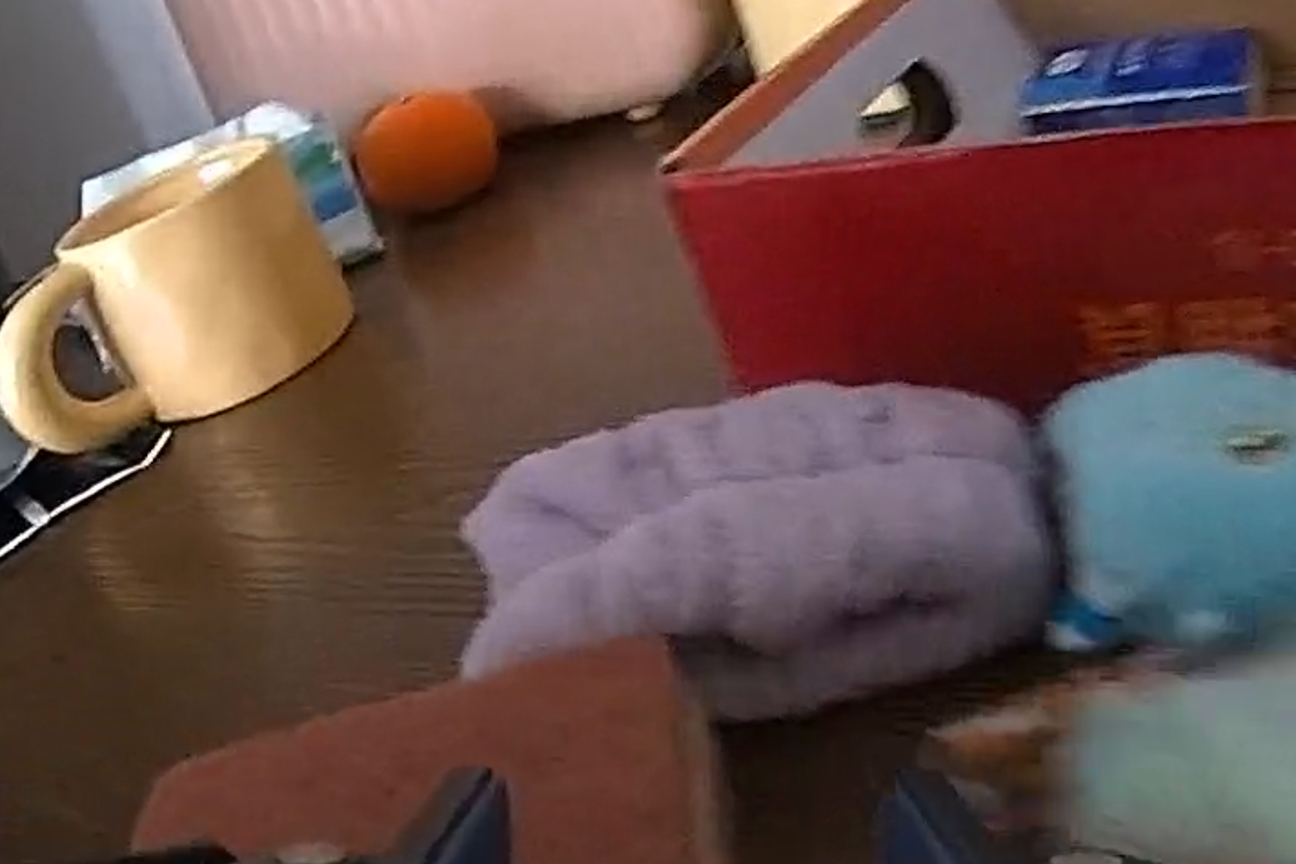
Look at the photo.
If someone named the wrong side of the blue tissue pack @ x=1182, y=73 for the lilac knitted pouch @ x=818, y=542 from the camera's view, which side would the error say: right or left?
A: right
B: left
A
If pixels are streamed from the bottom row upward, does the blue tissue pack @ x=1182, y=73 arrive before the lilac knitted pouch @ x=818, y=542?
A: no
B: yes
A
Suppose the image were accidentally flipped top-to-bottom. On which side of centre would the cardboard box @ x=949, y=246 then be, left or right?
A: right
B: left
A
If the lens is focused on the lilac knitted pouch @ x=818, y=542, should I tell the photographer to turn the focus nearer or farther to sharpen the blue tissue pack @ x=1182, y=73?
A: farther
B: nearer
A
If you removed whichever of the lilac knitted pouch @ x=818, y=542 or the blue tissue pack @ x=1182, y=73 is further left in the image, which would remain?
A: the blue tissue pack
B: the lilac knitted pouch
A
